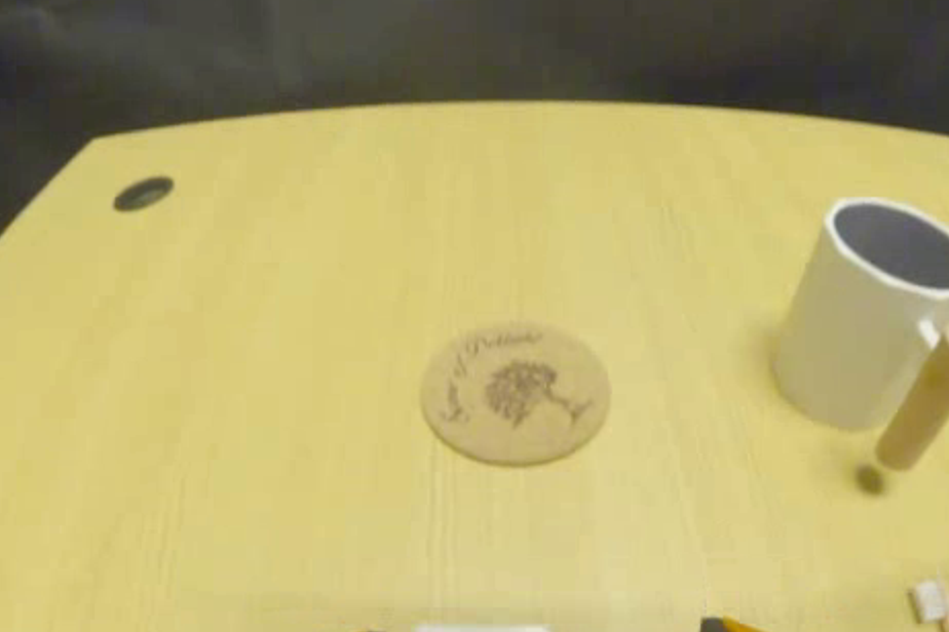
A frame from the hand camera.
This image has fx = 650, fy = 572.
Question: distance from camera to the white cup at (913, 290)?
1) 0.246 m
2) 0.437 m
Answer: 1

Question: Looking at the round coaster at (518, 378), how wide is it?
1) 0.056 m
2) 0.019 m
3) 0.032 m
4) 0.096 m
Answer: 4

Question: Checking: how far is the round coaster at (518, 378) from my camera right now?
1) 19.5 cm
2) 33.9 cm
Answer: 2

